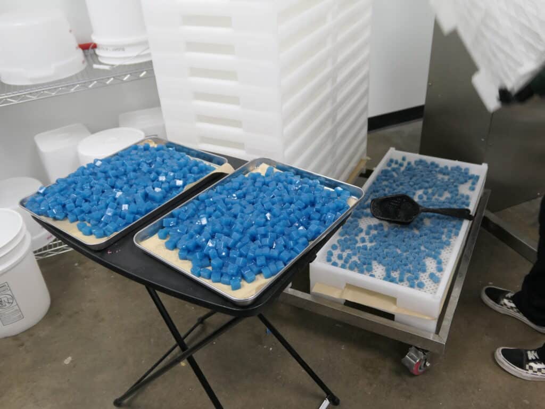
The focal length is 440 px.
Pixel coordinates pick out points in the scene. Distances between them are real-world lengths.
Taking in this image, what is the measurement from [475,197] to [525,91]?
769mm

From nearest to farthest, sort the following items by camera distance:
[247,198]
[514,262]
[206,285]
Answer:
[206,285], [247,198], [514,262]

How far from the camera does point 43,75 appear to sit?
1.50 meters

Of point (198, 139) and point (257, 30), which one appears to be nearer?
point (257, 30)

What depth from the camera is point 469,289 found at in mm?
1639

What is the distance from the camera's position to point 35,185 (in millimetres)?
1841

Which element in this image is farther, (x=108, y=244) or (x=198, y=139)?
(x=198, y=139)

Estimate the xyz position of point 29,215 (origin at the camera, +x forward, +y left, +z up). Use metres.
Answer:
(1.76, 0.97, -0.04)

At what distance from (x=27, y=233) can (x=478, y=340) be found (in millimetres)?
1574

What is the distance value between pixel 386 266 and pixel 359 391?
0.38m

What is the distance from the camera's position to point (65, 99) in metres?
1.90

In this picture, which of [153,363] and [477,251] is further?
[477,251]

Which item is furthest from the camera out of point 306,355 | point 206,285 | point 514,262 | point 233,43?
point 514,262

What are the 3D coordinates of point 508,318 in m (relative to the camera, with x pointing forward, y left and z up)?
(1.52, -0.81, -0.39)

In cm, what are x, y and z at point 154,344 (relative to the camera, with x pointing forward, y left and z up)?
(151, 40, -48)

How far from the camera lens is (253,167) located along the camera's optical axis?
1.15 metres

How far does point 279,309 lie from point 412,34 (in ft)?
6.09

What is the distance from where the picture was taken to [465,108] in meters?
1.85

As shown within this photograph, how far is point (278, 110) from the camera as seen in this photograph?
125 centimetres

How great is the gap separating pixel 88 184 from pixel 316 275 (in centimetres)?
72

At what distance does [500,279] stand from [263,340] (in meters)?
0.93

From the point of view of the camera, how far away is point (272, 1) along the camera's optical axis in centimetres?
108

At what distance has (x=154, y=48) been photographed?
1330 mm
